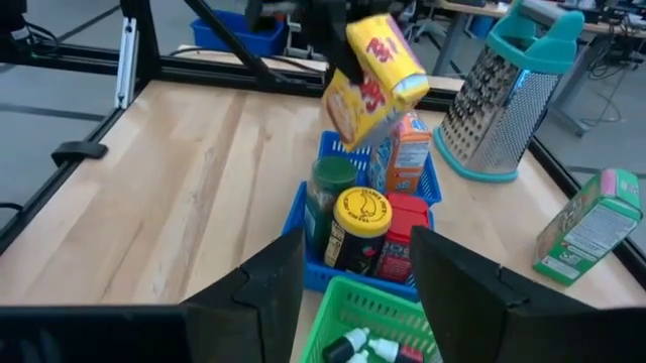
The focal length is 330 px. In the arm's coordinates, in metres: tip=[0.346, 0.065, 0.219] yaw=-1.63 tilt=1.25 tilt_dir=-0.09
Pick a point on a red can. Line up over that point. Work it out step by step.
Red can: at (409, 206)
Spot straight below the gripper: below the picture
Offset right in the picture ≈ 0.086 m
Offset up in the picture ≈ 0.169 m
Picture right, in the arm's axes = (cos(yaw), sin(yaw)) = (cos(-1.63), sin(-1.63)) = (-0.059, -0.998)
Picture up, in the arm's axes = (-sin(yaw), cos(yaw)) = (0.998, -0.059)
Move = offset right × picture right + offset up × picture up = 0.086 × (-0.059, -0.998) + 0.169 × (0.998, -0.059) = (0.164, -0.096) m
Goal = tip + move = (0.346, 0.065) + (0.164, -0.096) = (0.510, -0.031) m
Distance to move = √(0.164² + (-0.096)²) = 0.190 m
Lined up before the move (within 0.02 m)? 0.190 ≥ 0.02, so no
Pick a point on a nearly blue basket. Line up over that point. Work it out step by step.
Nearly blue basket: at (319, 272)
Spot straight below the gripper: below the picture
Offset right in the picture ≈ 0.000 m
Offset up in the picture ≈ 0.112 m
Picture right, in the arm's axes = (cos(yaw), sin(yaw)) = (cos(-1.63), sin(-1.63)) = (-0.059, -0.998)
Picture up, in the arm's axes = (-sin(yaw), cos(yaw)) = (0.998, -0.059)
Move = offset right × picture right + offset up × picture up = 0.000 × (-0.059, -0.998) + 0.112 × (0.998, -0.059) = (0.112, -0.007) m
Goal = tip + move = (0.346, 0.065) + (0.112, -0.007) = (0.458, 0.058) m
Distance to move = √(0.112² + (-0.007)²) = 0.112 m
Lined up before the move (within 0.02 m)? 0.112 ≥ 0.02, so no
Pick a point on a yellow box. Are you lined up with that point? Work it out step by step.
Yellow box: at (366, 107)
Spot straight below the gripper: below the picture
Offset right in the picture ≈ 0.032 m
Offset up in the picture ≈ 0.207 m
Picture right, in the arm's axes = (cos(yaw), sin(yaw)) = (cos(-1.63), sin(-1.63)) = (-0.059, -0.998)
Picture up, in the arm's axes = (-sin(yaw), cos(yaw)) = (0.998, -0.059)
Move = offset right × picture right + offset up × picture up = 0.032 × (-0.059, -0.998) + 0.207 × (0.998, -0.059) = (0.205, -0.044) m
Goal = tip + move = (0.346, 0.065) + (0.205, -0.044) = (0.551, 0.021) m
Distance to move = √(0.205² + (-0.044)²) = 0.210 m
Lined up (within 0.02 m)? 0.210 ≥ 0.02, so no
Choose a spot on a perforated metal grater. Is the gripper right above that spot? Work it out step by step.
Perforated metal grater: at (482, 132)
Spot straight below the gripper: below the picture
Offset right in the picture ≈ 0.236 m
Offset up in the picture ≈ 0.353 m
Picture right, in the arm's axes = (cos(yaw), sin(yaw)) = (cos(-1.63), sin(-1.63)) = (-0.059, -0.998)
Picture up, in the arm's axes = (-sin(yaw), cos(yaw)) = (0.998, -0.059)
Move = offset right × picture right + offset up × picture up = 0.236 × (-0.059, -0.998) + 0.353 × (0.998, -0.059) = (0.338, -0.256) m
Goal = tip + move = (0.346, 0.065) + (0.338, -0.256) = (0.684, -0.191) m
Distance to move = √(0.338² + (-0.256)²) = 0.424 m
Lined up (within 0.02 m)? 0.424 ≥ 0.02, so no
